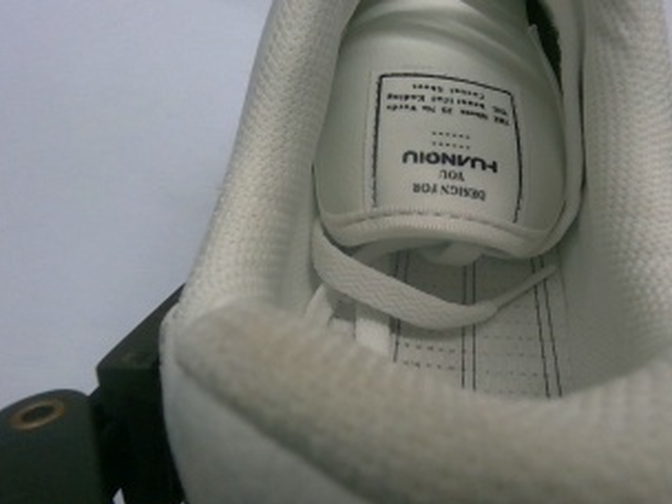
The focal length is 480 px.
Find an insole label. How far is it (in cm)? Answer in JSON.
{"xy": [445, 164], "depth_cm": 9.7}
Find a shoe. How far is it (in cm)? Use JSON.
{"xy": [500, 370], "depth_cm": 10.0}
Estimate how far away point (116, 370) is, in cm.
7.3
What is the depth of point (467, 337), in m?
0.103
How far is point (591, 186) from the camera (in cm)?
9.1
